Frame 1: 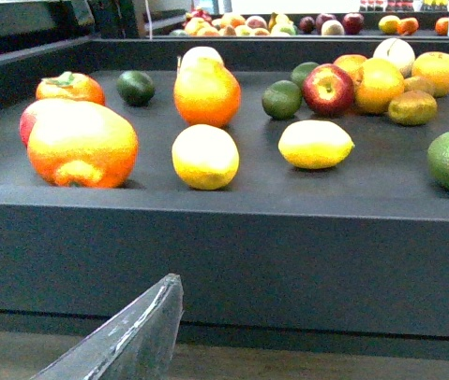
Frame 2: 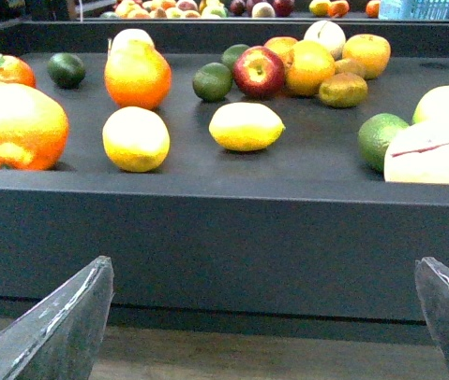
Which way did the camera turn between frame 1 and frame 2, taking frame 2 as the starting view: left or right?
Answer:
left
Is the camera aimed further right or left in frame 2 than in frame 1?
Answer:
right
